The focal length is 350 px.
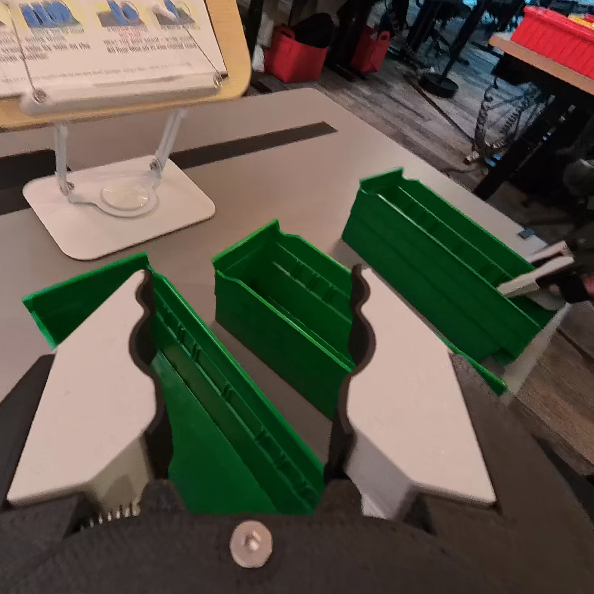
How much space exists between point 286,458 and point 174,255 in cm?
29.9

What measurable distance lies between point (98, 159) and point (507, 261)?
0.618 meters

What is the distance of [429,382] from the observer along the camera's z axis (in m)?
0.084

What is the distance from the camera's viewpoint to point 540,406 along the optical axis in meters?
1.446

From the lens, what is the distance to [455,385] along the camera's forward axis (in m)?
0.084

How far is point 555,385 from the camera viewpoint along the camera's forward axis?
1.549 meters

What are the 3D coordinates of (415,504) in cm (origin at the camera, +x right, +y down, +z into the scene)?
(1.9, 3.6, 6.3)

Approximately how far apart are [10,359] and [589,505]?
2.107 feet

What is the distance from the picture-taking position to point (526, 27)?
152.3cm

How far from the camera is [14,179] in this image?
434 millimetres

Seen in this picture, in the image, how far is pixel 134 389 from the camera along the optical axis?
7.3 centimetres

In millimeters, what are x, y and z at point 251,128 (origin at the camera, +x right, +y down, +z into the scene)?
(-104, -345, 712)

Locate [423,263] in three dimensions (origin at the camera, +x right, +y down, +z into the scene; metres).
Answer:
(0.160, -0.044, 0.487)

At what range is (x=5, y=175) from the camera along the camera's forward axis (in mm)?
434

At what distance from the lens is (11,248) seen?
0.370 meters
